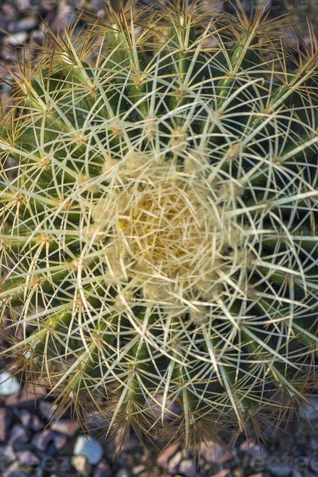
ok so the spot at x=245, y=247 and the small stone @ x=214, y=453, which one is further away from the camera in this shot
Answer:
the small stone @ x=214, y=453
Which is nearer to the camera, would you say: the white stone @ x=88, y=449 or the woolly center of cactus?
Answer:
the woolly center of cactus
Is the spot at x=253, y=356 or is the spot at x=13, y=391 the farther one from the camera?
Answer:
the spot at x=13, y=391
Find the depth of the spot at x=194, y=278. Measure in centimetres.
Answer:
39.3 centimeters
